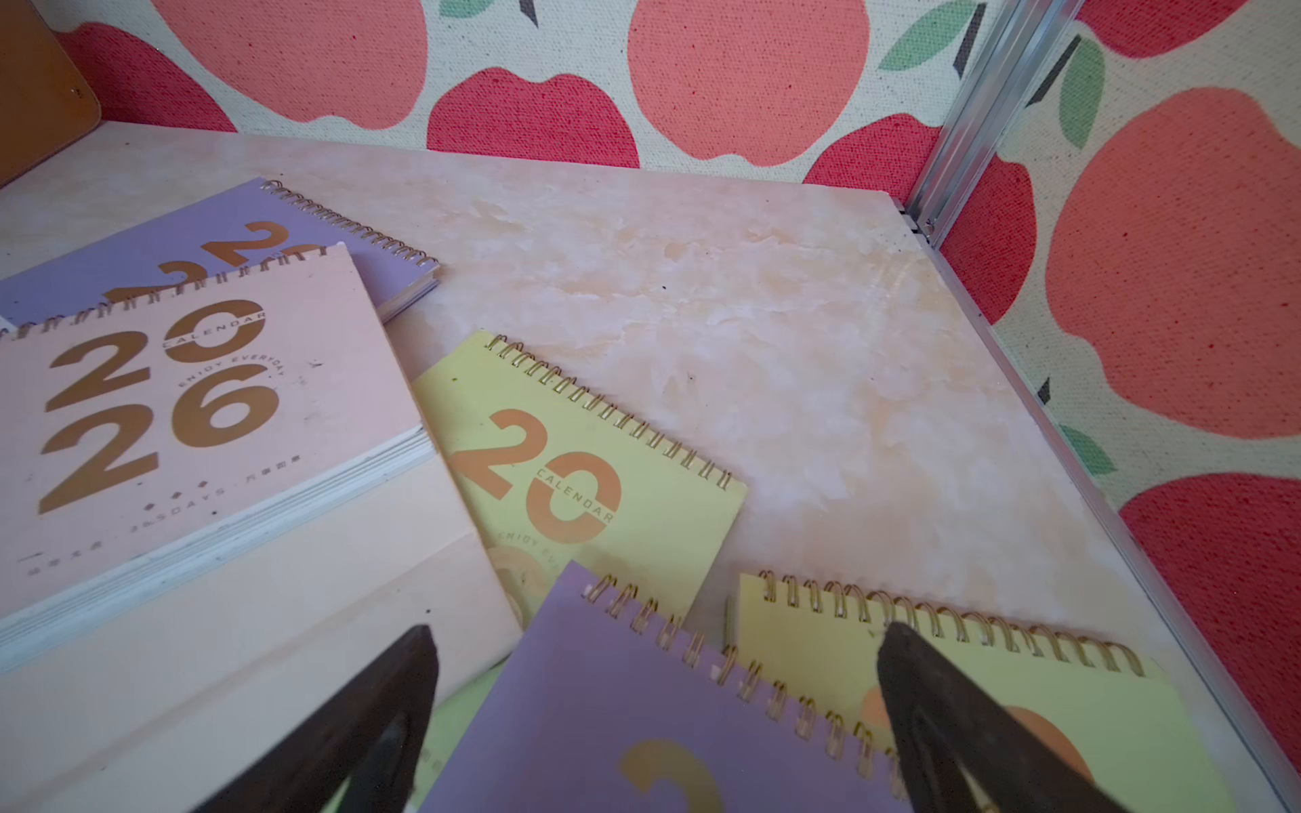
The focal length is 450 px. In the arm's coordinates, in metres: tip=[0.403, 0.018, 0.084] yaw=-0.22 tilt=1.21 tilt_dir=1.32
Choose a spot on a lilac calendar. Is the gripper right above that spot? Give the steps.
Lilac calendar: pixel (621, 718)
Where the gripper would land: (638, 705)
Offset right in the picture ≈ -0.004 m
Offset up in the picture ≈ -0.003 m
Picture right, in the arm's axes = (cos(yaw), sin(yaw)) = (cos(-0.22), sin(-0.22)) = (0.976, -0.218)
Picture up, in the arm's axes = (-sin(yaw), cos(yaw)) = (0.218, 0.976)
Move = offset right · picture right + offset up · picture up = -0.004 · (0.976, -0.218) + (-0.003) · (0.218, 0.976) = (-0.005, -0.002) m
Goal = tip + move = (0.403, 0.018) + (-0.005, -0.002) = (0.398, 0.016) m
Distance to move = √((-0.005)² + (-0.002)²) = 0.005 m
Lined up (within 0.02 m)? 0.005 < 0.02, so yes
